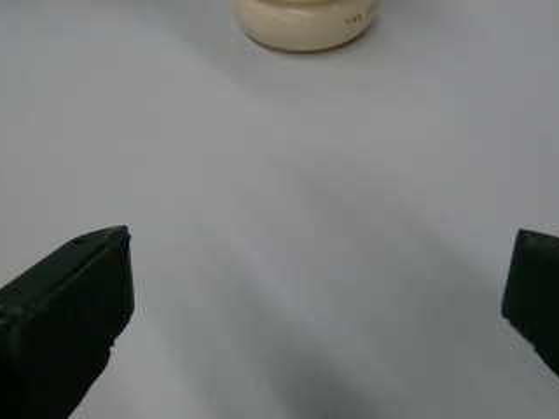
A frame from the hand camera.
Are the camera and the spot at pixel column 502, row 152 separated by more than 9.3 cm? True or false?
True.

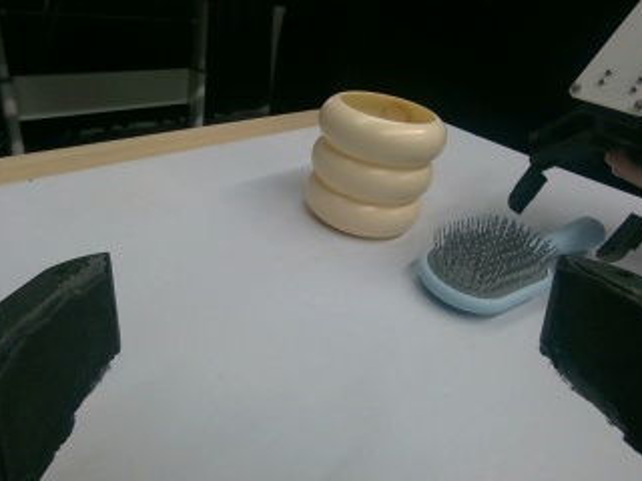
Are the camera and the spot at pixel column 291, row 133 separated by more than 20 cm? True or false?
True.

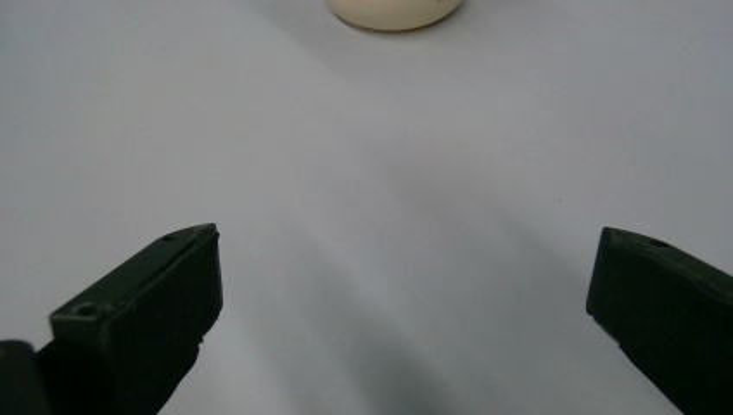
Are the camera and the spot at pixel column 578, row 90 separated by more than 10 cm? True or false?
True.

